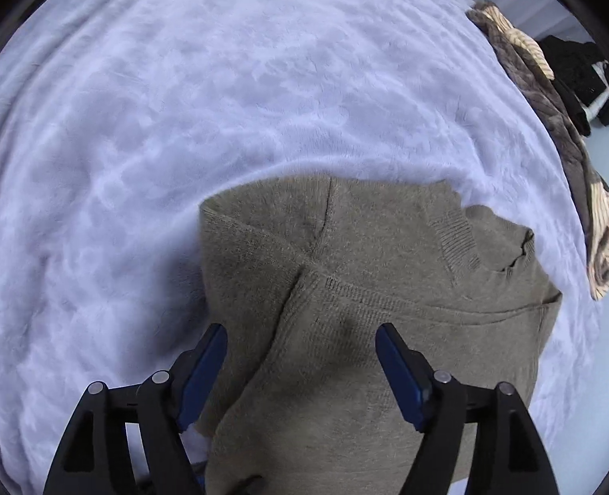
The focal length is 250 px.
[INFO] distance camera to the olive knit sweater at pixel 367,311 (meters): 0.136
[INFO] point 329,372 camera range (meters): 0.127
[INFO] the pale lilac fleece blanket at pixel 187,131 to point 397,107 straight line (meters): 0.177
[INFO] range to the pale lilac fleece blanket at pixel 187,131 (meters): 0.157
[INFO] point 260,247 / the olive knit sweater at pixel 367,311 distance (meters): 0.070
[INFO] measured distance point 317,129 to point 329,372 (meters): 0.162
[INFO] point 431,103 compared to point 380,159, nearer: point 380,159
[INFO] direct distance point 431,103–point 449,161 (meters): 0.089
